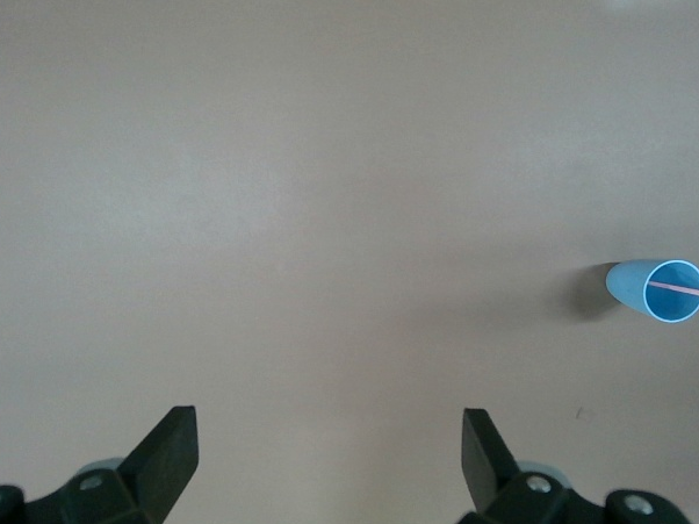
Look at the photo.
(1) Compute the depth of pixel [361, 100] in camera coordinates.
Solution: 61.7 cm
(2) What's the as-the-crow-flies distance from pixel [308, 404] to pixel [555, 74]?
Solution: 58.0 cm
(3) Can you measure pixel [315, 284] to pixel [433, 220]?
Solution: 18.9 cm
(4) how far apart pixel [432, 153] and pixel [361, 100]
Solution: 12.2 cm
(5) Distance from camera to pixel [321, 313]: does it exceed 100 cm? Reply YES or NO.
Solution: NO
